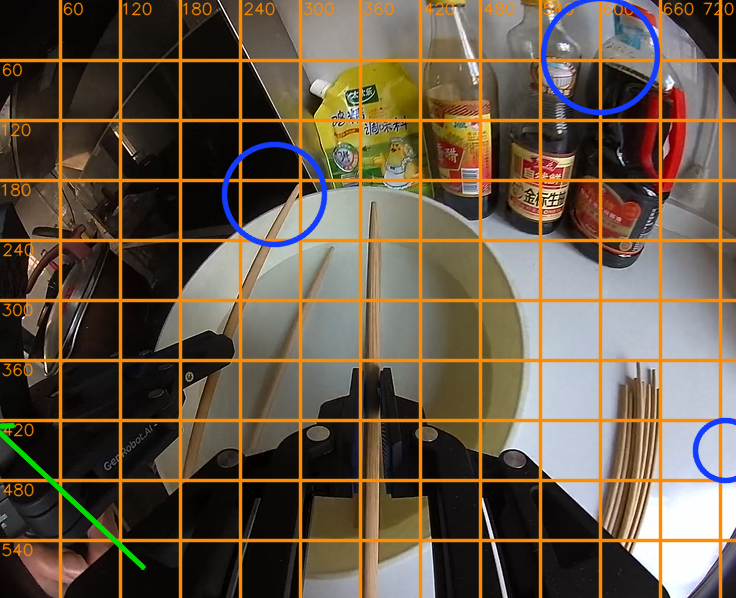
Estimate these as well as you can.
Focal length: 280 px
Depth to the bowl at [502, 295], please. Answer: 156 millimetres
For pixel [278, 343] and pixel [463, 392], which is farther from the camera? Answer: Pixel [278, 343]
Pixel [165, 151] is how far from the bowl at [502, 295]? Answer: 453 millimetres
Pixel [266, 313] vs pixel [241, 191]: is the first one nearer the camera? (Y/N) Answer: Y
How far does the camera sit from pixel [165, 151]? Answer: 279 millimetres
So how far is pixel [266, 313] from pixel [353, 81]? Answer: 269 millimetres
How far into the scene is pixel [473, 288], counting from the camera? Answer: 200 millimetres
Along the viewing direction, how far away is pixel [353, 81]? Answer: 233 millimetres
